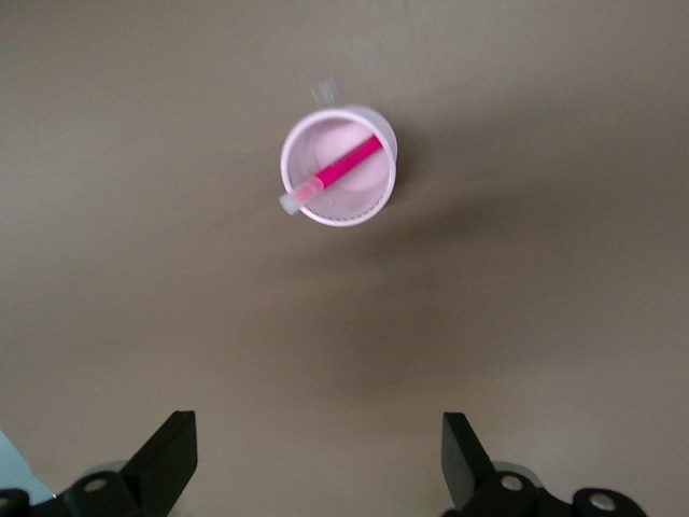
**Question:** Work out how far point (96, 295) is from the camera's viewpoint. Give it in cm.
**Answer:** 52.3 centimeters.

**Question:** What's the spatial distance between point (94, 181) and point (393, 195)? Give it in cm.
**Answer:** 32.8 centimeters.

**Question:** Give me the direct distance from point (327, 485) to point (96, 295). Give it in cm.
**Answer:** 41.5 centimeters.

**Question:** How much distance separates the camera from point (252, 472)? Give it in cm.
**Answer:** 62.4 centimeters.

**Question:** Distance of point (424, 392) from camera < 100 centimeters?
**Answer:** Yes.

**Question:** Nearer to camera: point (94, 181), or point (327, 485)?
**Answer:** Point (94, 181).

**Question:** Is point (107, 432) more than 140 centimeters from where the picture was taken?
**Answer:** No.

